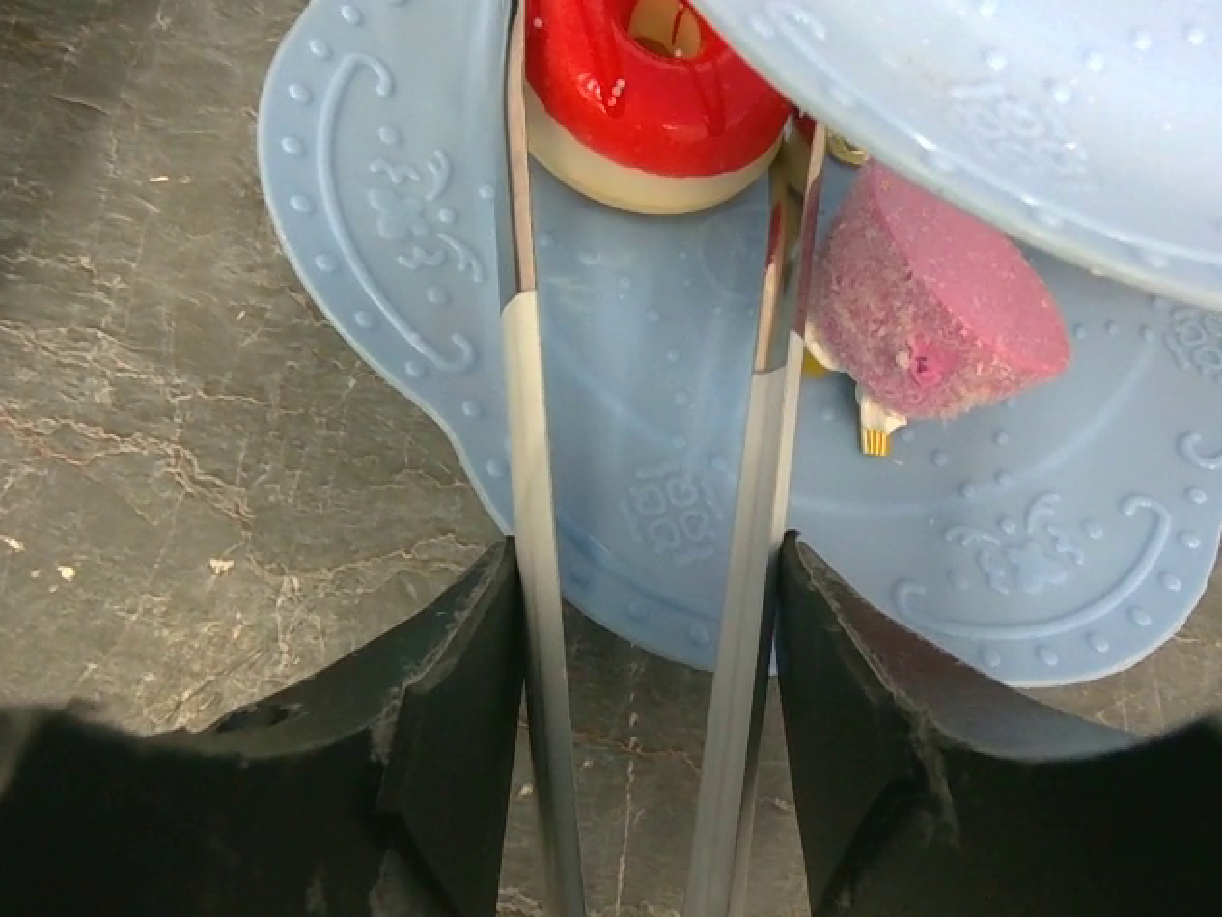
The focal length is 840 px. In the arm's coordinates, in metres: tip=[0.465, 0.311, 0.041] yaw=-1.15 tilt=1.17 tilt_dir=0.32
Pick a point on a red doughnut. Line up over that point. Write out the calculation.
Red doughnut: at (655, 87)
Where the gripper would land: (642, 566)
Offset right in the image ~ -0.003 m
Offset up in the image ~ 0.088 m
Image right, in the arm's axes = (cos(yaw), sin(yaw)) = (cos(-1.15), sin(-1.15)) = (0.408, -0.913)
Image up, in the arm's axes = (-sin(yaw), cos(yaw)) = (0.913, 0.408)
Move = offset right * image right + offset up * image up = -0.003 * (0.408, -0.913) + 0.088 * (0.913, 0.408) = (0.079, 0.039) m
Goal = tip + move = (0.465, 0.311) + (0.079, 0.039) = (0.544, 0.350) m
Length of the move = sqrt(0.079**2 + 0.039**2) = 0.088 m
Lined up already (within 0.02 m)? 0.088 >= 0.02, so no
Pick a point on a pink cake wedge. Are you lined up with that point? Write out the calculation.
Pink cake wedge: at (929, 290)
Where the gripper would land: (642, 566)
Offset right in the image ~ 0.045 m
Offset up in the image ~ 0.046 m
Image right, in the arm's axes = (cos(yaw), sin(yaw)) = (cos(-1.15), sin(-1.15)) = (0.408, -0.913)
Image up, in the arm's axes = (-sin(yaw), cos(yaw)) = (0.913, 0.408)
Move = offset right * image right + offset up * image up = 0.045 * (0.408, -0.913) + 0.046 * (0.913, 0.408) = (0.060, -0.022) m
Goal = tip + move = (0.465, 0.311) + (0.060, -0.022) = (0.525, 0.289) m
Length of the move = sqrt(0.060**2 + (-0.022)**2) = 0.064 m
Lined up (within 0.02 m)? 0.064 >= 0.02, so no
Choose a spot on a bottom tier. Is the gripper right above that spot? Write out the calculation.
Bottom tier: at (1006, 522)
Where the gripper would land: (642, 566)
Offset right in the image ~ 0.085 m
Offset up in the image ~ 0.014 m
Image right, in the arm's axes = (cos(yaw), sin(yaw)) = (cos(-1.15), sin(-1.15)) = (0.408, -0.913)
Image up, in the arm's axes = (-sin(yaw), cos(yaw)) = (0.913, 0.408)
Move = offset right * image right + offset up * image up = 0.085 * (0.408, -0.913) + 0.014 * (0.913, 0.408) = (0.047, -0.072) m
Goal = tip + move = (0.465, 0.311) + (0.047, -0.072) = (0.512, 0.239) m
Length of the move = sqrt(0.047**2 + (-0.072)**2) = 0.086 m
Lined up (within 0.02 m)? 0.086 >= 0.02, so no
